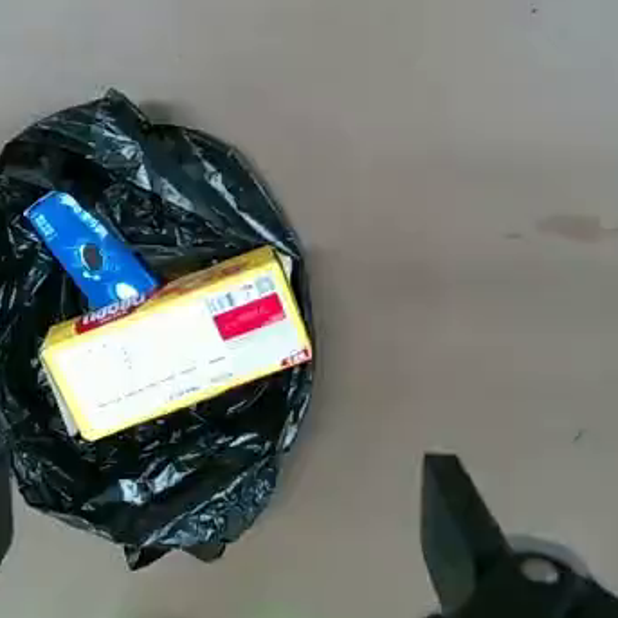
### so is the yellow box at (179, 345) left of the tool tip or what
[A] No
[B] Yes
B

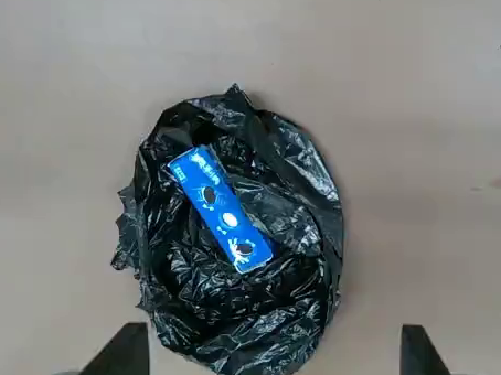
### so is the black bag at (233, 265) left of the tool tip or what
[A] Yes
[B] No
A

